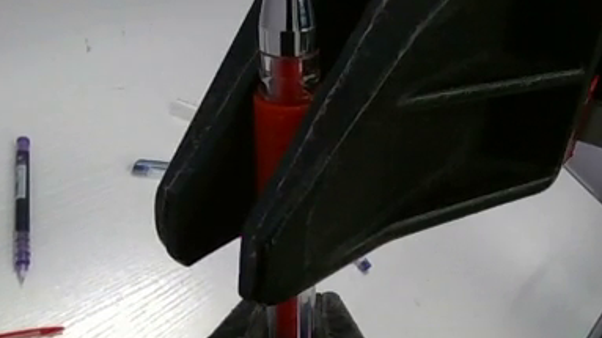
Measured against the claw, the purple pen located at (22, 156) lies left.
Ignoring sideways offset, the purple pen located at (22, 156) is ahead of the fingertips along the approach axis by 25 centimetres.
